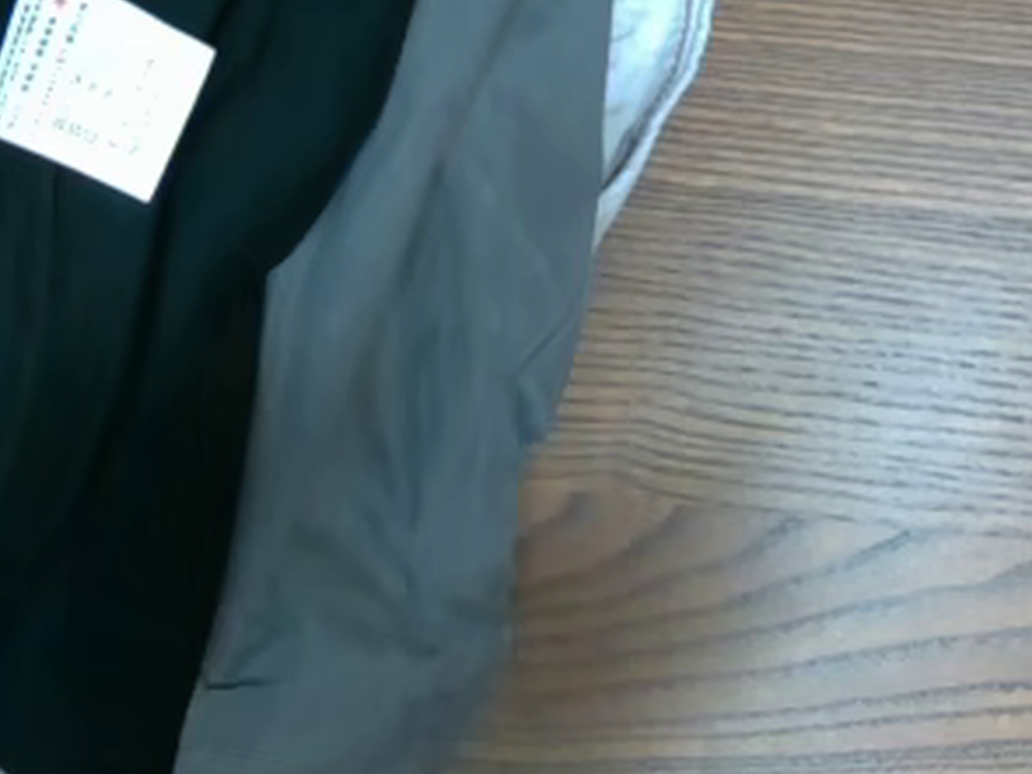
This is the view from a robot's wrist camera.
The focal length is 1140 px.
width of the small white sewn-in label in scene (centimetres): 3.1
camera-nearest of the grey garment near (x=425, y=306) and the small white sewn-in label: small white sewn-in label
